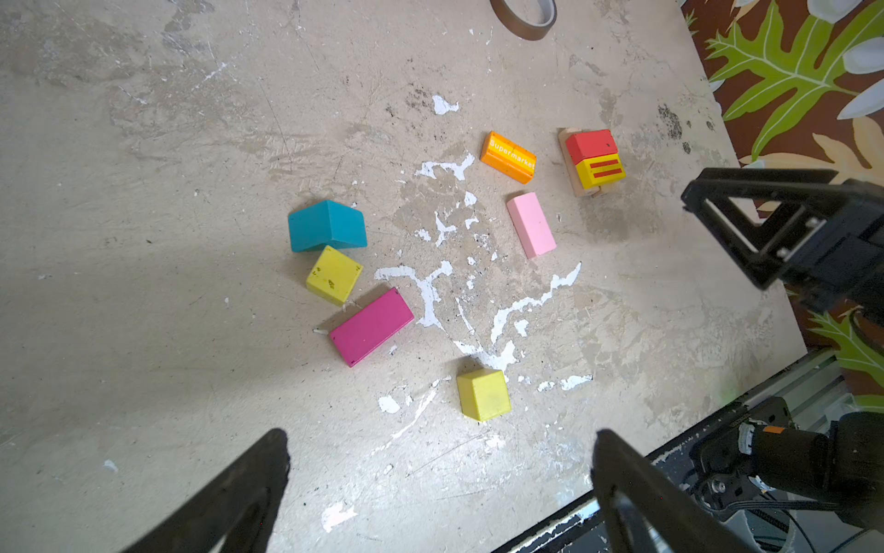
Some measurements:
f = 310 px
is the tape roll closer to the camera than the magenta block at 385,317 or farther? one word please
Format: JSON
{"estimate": "farther"}

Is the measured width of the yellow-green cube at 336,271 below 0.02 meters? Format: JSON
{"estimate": false}

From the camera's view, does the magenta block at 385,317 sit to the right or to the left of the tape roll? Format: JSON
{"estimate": "left"}

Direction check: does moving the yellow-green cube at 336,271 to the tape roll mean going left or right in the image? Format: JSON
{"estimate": "right"}

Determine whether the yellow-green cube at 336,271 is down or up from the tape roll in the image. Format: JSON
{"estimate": "down"}

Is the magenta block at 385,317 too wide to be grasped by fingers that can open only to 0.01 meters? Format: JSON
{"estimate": true}

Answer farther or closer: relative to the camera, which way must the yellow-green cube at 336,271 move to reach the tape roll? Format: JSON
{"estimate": "farther"}

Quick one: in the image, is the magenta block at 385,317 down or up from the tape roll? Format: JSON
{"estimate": "down"}

